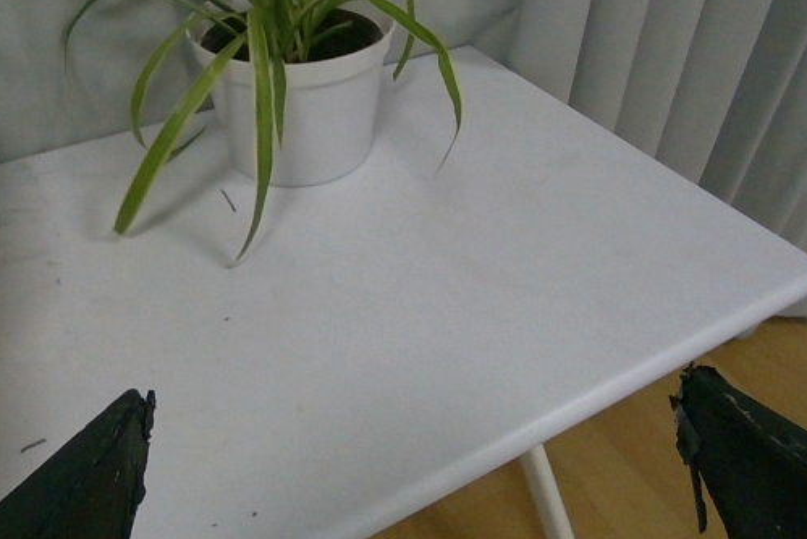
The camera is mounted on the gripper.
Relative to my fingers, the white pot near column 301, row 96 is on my left.
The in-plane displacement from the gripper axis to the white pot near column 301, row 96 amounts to 3.4 cm left and 8.3 cm down.
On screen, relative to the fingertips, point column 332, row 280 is higher.
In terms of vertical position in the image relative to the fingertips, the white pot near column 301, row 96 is further up.
